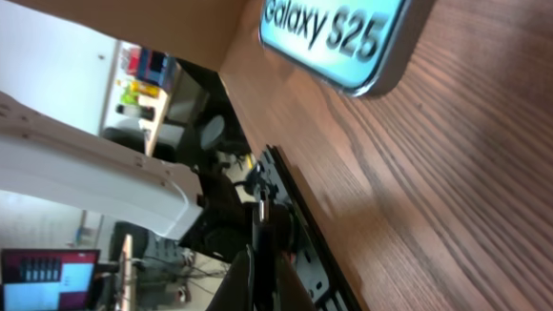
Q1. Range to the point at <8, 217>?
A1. Roughly 2549 millimeters.

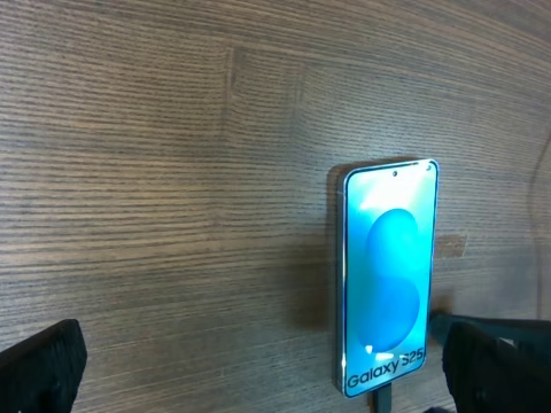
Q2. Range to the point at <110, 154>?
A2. Roughly 148 millimeters.

